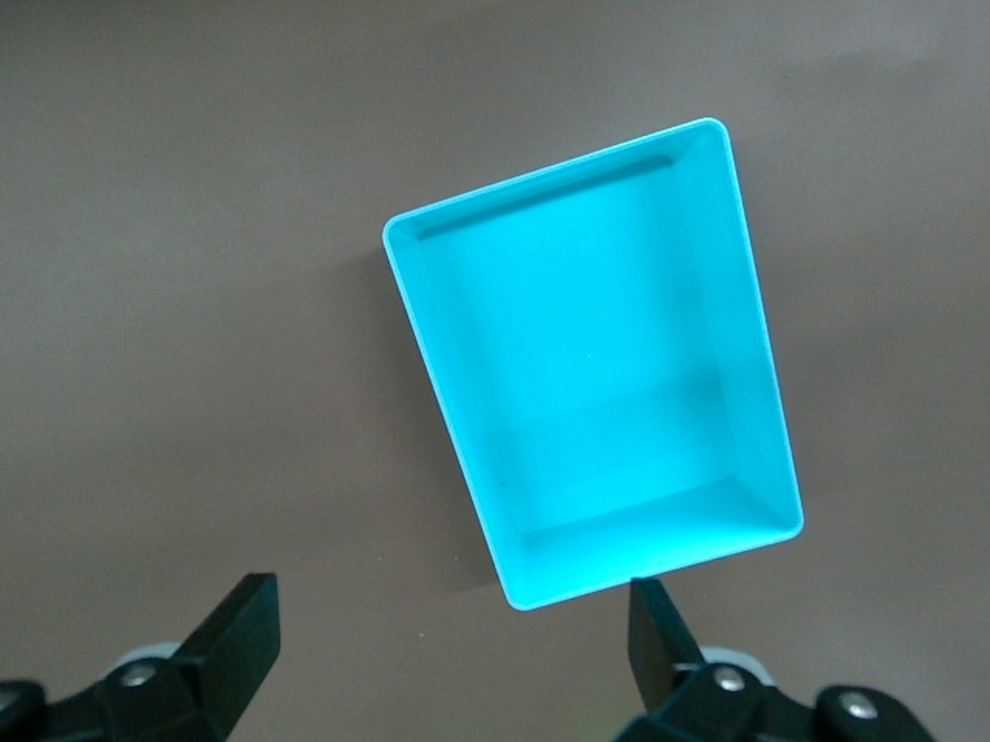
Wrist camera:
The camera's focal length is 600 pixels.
<question>From the gripper's perspective, how far above or below its aim is the turquoise bin at (741, 354)?
A: up: 39 millimetres
B: down: 39 millimetres</question>
<answer>A</answer>
<question>What distance along the pointing axis separates the jaws from the turquoise bin at (741, 354)?
A: 308 millimetres
B: 1123 millimetres
C: 588 millimetres</question>
<answer>A</answer>
<question>left/right distance from the fingertips to the turquoise bin at (741, 354)
A: right: 204 millimetres
B: left: 204 millimetres</question>
<answer>A</answer>
